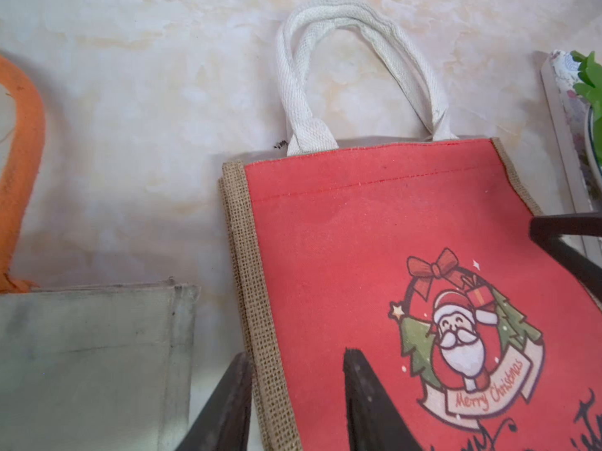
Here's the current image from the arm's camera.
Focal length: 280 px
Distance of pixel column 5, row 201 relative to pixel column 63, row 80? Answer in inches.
4.0 in

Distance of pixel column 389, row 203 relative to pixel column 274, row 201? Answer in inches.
3.1 in

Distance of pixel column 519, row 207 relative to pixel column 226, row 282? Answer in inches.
9.4 in

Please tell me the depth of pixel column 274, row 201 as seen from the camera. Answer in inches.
6.8 in

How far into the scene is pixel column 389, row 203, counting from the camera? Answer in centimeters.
19.3 cm

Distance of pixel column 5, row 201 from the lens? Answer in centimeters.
12.3 cm

